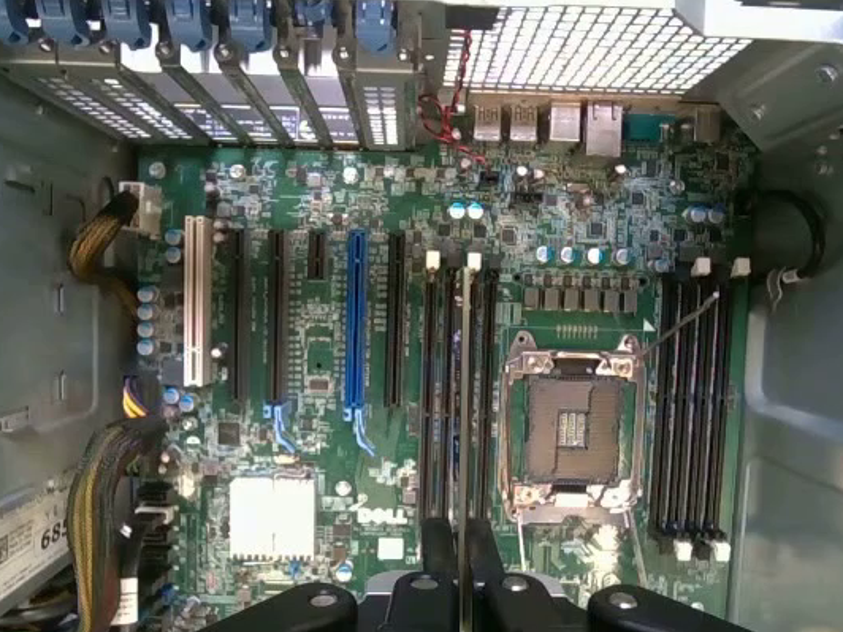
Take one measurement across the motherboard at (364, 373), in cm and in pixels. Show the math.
True span ≈ 31.4 cm
Opposite edges: (141, 381), (742, 362)
Span in the image = sqrt((742 - 141)^2 + (381 - 362)^2) = 601 px
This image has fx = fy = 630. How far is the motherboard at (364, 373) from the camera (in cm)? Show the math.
Depth = focal length * true span / span in the image = 630 * 31.4 / 601 = 32.9 cm
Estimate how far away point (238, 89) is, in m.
0.240
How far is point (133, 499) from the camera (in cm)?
32.8
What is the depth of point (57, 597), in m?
0.280
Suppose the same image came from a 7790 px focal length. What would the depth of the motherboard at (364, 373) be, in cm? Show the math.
Depth = focal length * true span / span in the image = 7790 * 31.4 / 601 = 407.0 cm
